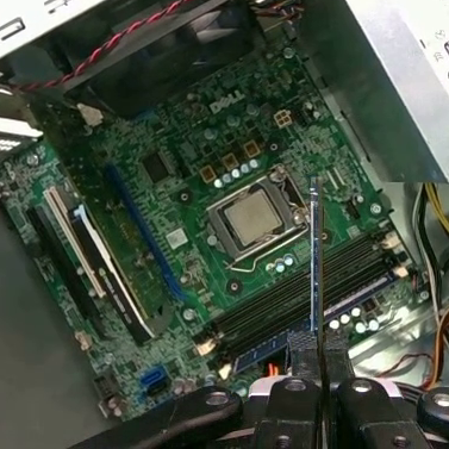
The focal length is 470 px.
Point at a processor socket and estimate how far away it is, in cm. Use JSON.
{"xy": [261, 216], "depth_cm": 34.2}
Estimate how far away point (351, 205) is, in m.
0.341
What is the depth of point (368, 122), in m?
0.294
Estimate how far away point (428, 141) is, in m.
0.208
